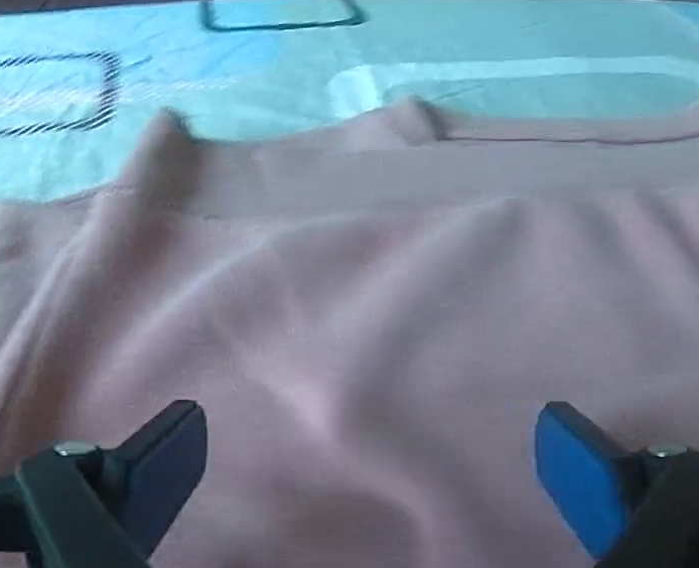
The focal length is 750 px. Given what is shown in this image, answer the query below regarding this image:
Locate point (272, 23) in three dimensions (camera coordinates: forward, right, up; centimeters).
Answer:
(45.1, -4.9, 16.2)

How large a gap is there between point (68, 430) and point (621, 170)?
25.2 centimetres

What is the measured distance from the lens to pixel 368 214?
270 mm

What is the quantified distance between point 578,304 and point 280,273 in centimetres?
9.6

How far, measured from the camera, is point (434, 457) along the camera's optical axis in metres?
0.192

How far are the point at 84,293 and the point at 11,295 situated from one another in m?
0.031

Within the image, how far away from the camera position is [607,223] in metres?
0.257

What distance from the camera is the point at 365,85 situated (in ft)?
1.251

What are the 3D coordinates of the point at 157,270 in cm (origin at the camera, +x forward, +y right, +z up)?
(24.0, -6.2, 0.4)

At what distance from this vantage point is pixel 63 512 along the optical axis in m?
0.084

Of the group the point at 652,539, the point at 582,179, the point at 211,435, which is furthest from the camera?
the point at 582,179

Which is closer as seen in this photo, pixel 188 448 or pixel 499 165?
pixel 188 448

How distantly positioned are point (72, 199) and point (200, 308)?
0.295ft

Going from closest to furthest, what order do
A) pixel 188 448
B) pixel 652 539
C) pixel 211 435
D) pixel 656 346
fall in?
pixel 652 539 → pixel 188 448 → pixel 211 435 → pixel 656 346

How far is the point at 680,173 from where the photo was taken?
0.320 metres

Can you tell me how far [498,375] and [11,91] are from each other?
0.303 meters

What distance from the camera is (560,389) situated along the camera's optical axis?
20.8cm

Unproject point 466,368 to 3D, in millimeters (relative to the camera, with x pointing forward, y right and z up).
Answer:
(214, 34, -24)

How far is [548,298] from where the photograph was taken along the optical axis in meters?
0.233

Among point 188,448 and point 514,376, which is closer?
point 188,448

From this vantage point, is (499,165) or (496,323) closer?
(496,323)

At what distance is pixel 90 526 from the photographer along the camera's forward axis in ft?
0.267

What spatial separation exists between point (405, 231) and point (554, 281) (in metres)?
0.054
